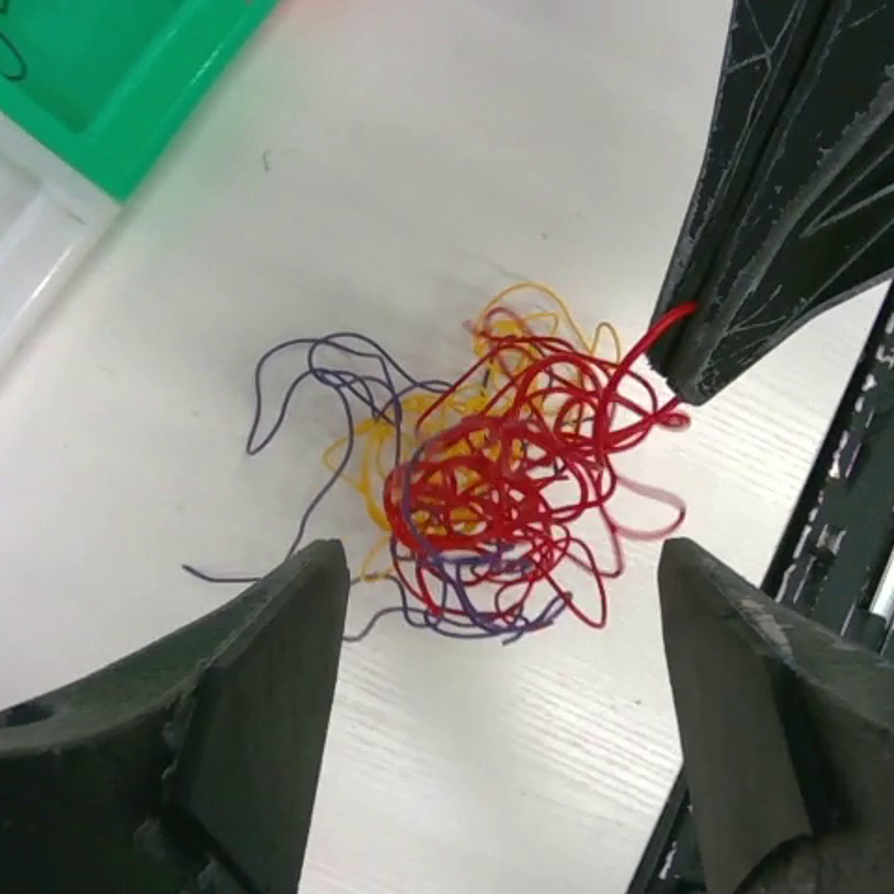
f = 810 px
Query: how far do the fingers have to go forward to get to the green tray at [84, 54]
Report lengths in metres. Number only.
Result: 0.298
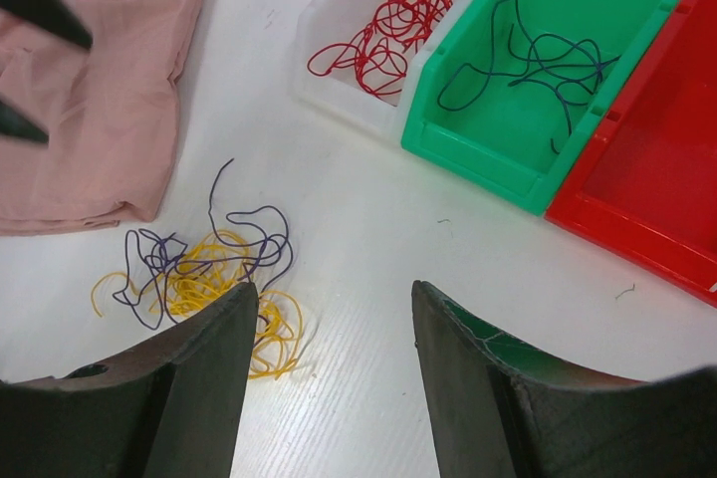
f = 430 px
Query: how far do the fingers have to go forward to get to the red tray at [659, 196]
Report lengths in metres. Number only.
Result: 0.141
